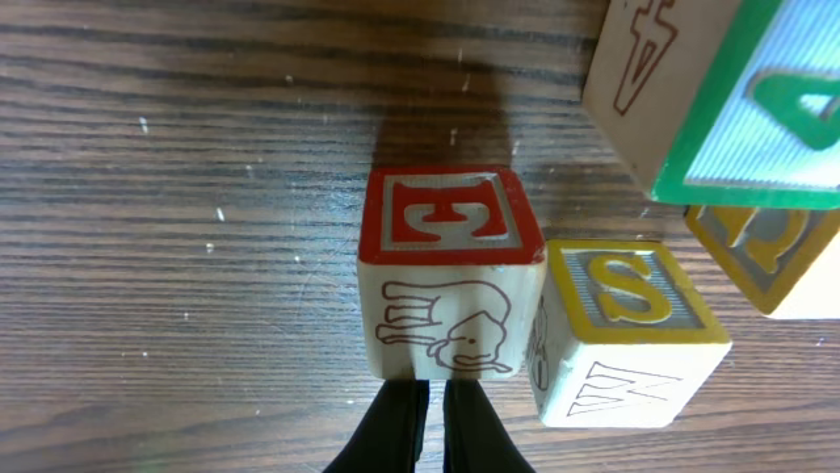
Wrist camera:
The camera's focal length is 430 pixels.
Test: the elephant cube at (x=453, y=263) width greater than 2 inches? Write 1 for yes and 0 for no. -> 0
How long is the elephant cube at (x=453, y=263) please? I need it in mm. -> It comes to about 40 millimeters.
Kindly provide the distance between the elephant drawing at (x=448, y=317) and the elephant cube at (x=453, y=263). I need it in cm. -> Close to 1.1 centimeters.
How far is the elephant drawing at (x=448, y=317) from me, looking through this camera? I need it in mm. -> Roughly 71 millimeters from the viewpoint.
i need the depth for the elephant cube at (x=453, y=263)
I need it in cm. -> It's 6.4 centimeters away.
